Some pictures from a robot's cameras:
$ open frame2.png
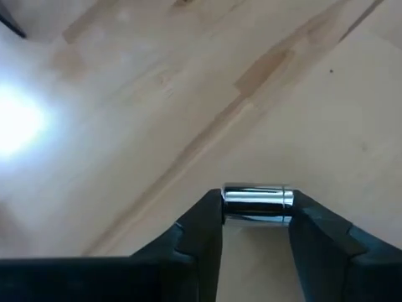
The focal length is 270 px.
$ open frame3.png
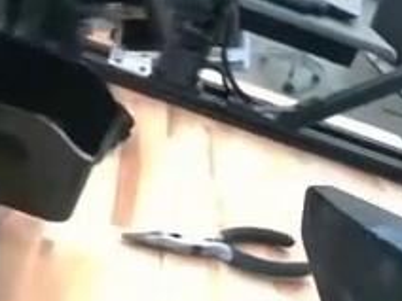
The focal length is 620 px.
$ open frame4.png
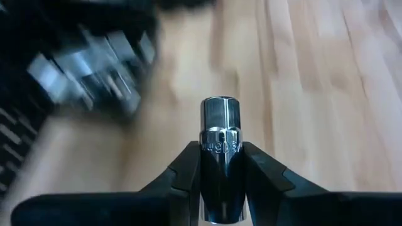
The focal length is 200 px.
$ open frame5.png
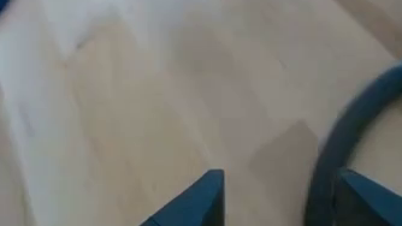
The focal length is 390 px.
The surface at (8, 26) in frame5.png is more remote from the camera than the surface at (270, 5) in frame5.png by 0.098 m.
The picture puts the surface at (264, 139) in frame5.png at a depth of 0.162 m.
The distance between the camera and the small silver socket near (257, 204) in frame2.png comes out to 0.094 m.
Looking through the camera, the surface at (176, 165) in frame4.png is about 0.077 m away.
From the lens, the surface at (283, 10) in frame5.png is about 0.182 m away.
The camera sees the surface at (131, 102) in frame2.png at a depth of 0.144 m.
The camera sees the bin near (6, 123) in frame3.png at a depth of 0.276 m.
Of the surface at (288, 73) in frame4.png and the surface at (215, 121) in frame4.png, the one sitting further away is the surface at (288, 73) in frame4.png.
